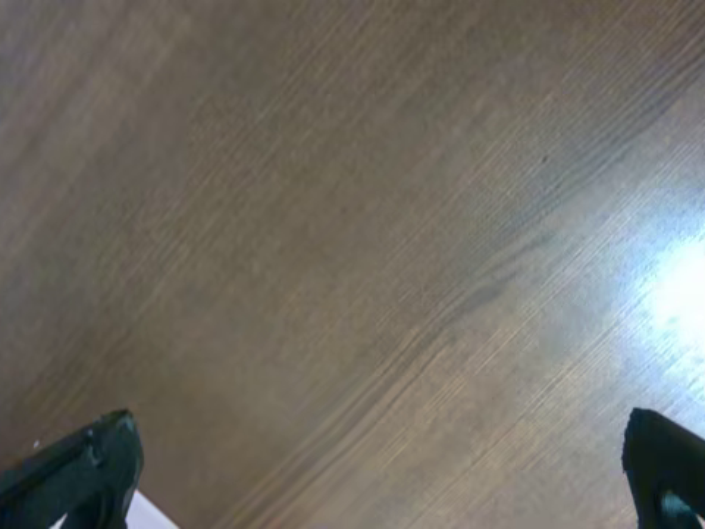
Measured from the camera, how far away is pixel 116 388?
35.6 cm

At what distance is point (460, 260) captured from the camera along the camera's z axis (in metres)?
0.323

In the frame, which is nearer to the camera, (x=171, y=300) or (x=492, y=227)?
(x=492, y=227)

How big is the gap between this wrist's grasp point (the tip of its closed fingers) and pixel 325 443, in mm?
269

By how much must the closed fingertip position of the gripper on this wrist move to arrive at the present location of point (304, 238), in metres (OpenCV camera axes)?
(-0.036, -0.052, 0.237)

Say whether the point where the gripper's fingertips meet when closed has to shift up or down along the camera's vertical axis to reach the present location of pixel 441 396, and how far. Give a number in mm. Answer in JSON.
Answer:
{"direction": "down", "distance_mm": 58}

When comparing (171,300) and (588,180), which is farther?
(171,300)

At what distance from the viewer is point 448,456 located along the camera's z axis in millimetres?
338

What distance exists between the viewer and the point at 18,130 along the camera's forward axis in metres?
0.342

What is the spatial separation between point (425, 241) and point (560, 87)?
0.134 metres

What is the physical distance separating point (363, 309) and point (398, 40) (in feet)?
0.597

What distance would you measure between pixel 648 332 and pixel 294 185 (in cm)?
26.2

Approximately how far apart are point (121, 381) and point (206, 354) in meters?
0.068

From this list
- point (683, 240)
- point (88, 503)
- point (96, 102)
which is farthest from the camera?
point (96, 102)

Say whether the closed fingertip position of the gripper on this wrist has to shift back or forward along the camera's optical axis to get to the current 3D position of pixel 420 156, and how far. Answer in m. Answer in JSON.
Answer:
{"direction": "forward", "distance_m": 0.224}

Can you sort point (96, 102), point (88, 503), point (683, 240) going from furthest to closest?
point (96, 102) → point (683, 240) → point (88, 503)

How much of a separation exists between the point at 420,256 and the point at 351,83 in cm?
12.5

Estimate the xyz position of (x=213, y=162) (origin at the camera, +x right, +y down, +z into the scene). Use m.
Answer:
(-0.095, -0.070, 0.332)

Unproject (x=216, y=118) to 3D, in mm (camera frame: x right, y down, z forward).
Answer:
(-92, -100, 329)

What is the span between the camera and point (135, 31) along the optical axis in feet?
1.075

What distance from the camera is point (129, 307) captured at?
0.348m

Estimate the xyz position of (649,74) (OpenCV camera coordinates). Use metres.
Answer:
(0.194, -0.124, 0.300)

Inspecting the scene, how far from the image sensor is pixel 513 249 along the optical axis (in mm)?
319

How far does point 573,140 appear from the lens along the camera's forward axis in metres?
0.308

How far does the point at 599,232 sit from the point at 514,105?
10.3 cm

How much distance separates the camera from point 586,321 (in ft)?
1.048
